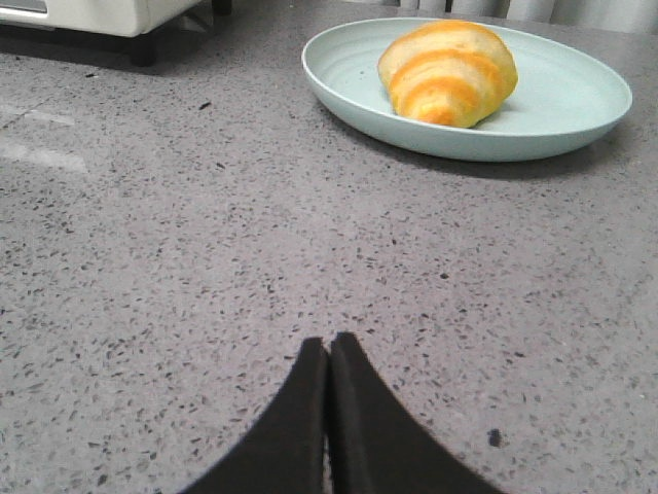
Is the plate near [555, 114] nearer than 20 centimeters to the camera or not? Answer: No
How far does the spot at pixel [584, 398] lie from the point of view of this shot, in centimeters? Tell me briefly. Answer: The camera is 16.3 centimeters from the spot at pixel [584, 398].
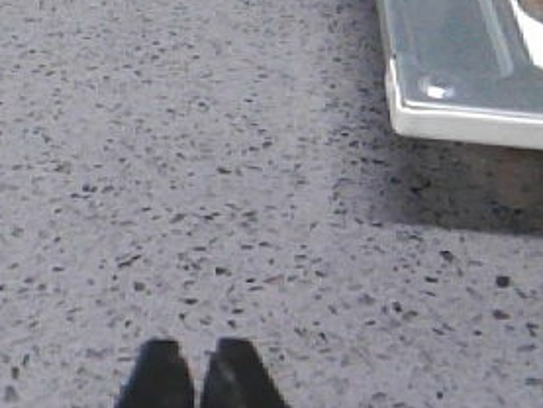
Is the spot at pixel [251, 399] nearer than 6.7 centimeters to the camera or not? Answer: No
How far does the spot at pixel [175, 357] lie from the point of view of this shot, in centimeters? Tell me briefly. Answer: The camera is 10.7 centimeters from the spot at pixel [175, 357].
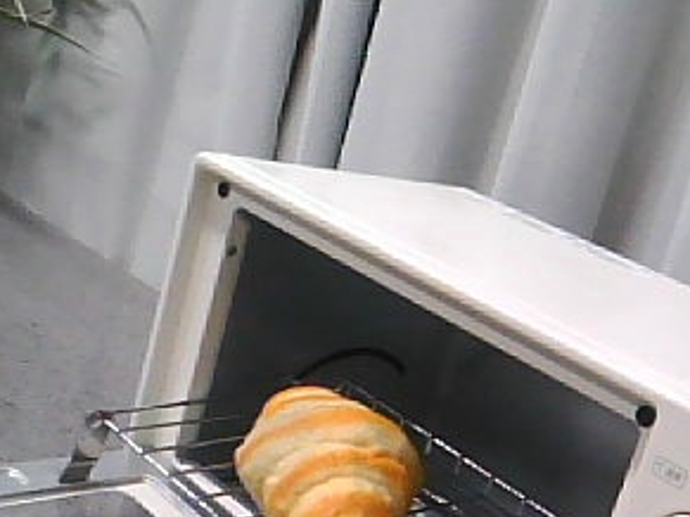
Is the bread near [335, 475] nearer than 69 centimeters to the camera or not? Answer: Yes
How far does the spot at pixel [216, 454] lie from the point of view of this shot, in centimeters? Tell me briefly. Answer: The camera is 63.8 centimeters from the spot at pixel [216, 454].
